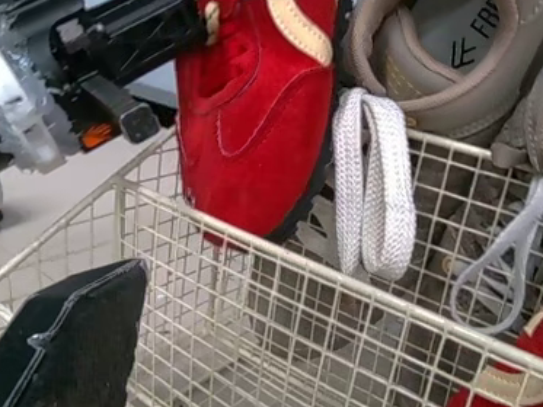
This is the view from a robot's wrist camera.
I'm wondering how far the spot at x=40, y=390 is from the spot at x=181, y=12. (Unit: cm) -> 17.6
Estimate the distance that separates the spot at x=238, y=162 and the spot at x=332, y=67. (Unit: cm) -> 5.1
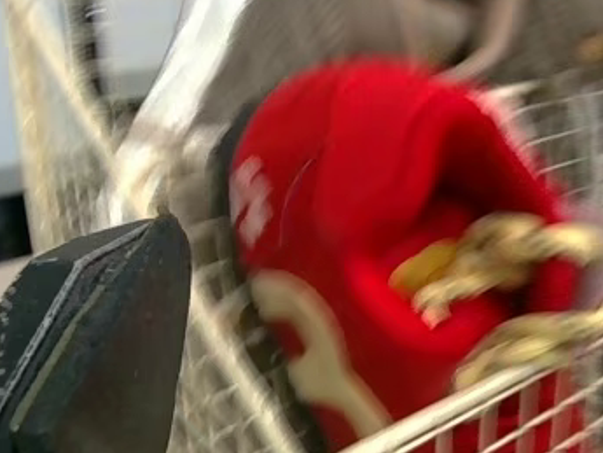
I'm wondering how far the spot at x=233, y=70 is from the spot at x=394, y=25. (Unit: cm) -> 5.1
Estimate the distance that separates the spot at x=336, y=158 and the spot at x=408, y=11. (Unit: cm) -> 6.7
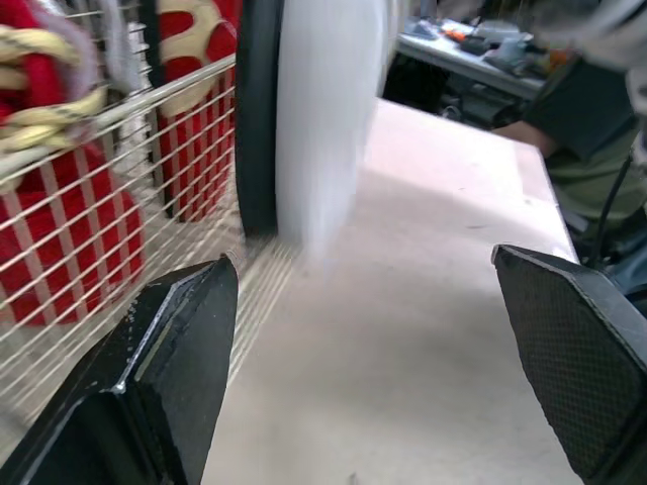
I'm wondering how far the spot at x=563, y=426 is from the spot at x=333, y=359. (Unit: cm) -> 18.3
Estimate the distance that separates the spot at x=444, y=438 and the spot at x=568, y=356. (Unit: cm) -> 17.5
